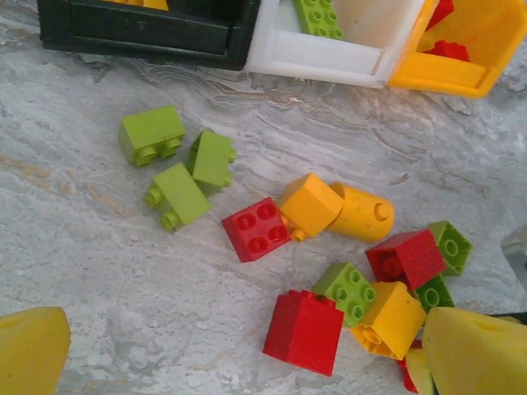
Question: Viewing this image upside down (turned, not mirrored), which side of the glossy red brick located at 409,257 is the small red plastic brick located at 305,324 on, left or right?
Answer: Right

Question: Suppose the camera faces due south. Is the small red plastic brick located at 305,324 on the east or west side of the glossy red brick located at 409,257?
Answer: East

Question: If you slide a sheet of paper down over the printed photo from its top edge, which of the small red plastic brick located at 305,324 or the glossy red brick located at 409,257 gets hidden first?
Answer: The glossy red brick

